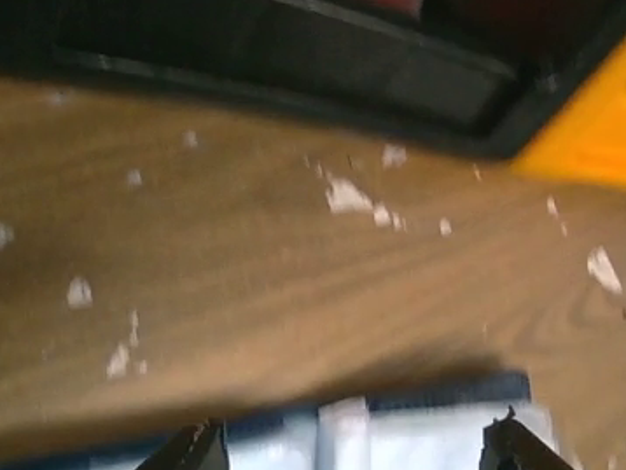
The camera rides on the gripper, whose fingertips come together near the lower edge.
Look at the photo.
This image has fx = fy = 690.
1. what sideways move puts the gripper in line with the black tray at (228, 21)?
left 1.9 centimetres
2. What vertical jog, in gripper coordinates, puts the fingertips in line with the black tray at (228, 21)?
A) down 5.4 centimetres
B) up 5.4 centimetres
B
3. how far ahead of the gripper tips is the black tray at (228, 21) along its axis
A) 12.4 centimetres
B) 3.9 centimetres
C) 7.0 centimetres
B
